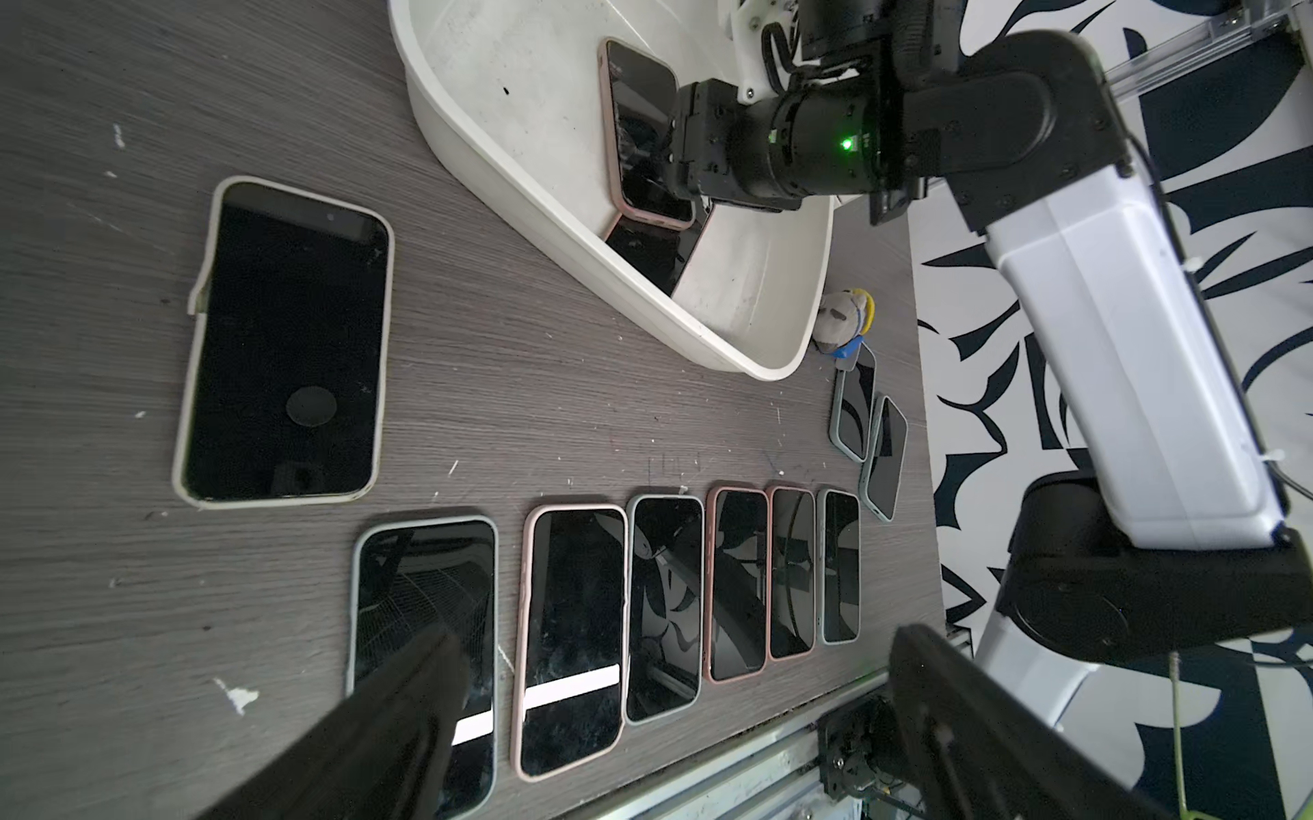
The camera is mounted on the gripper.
**How far is the cream-cased phone @ x=286, y=342 from where the picture was taken (centimeters)?**
The depth is 23.5 centimetres.

**How far is the plush toy @ x=846, y=321 from where the picture was taken (centimeters)?**
The depth is 50.7 centimetres.

**How far is the storage box @ x=511, y=108 from where the picture was taken (centimeters)?**
The depth is 33.5 centimetres.

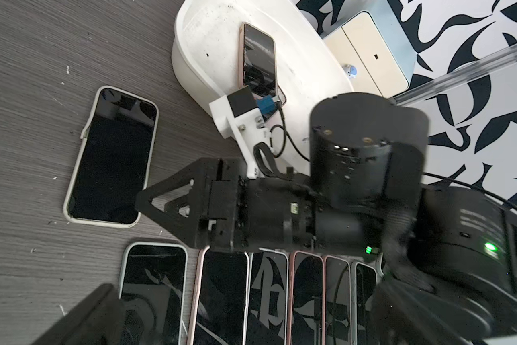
**How far is the off-white storage box @ x=205, y=28 from where the picture was taken (centimeters)?**
The depth is 46.3 centimetres.

**How far is the dark phone @ x=258, y=59 from where the picture was taken (centimeters)?**
The depth is 48.7 centimetres.

**How far is the cream-cased phone @ x=113, y=158 from where the picture was taken (centimeters)?**
The depth is 31.7 centimetres.

